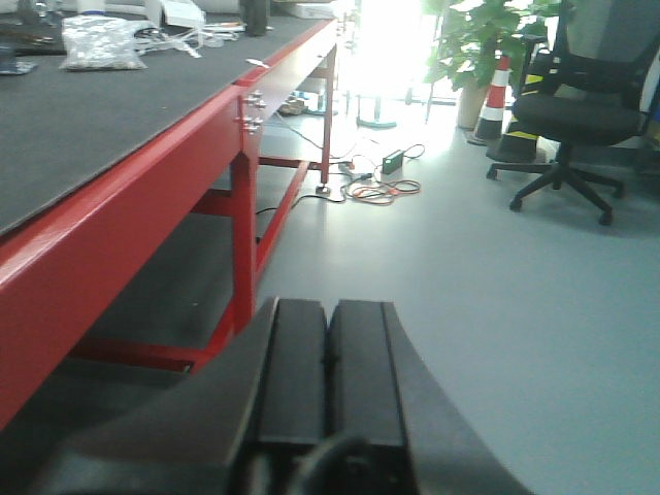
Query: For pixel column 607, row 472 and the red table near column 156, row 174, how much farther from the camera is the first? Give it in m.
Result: 0.61 m
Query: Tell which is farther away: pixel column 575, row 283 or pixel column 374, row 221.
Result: pixel column 374, row 221
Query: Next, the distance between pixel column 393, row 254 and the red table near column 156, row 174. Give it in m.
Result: 1.54 m
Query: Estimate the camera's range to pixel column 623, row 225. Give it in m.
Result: 2.31 m
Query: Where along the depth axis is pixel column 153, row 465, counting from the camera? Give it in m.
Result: 0.06 m
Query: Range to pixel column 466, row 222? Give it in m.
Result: 2.26 m
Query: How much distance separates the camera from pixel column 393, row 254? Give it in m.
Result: 1.99 m
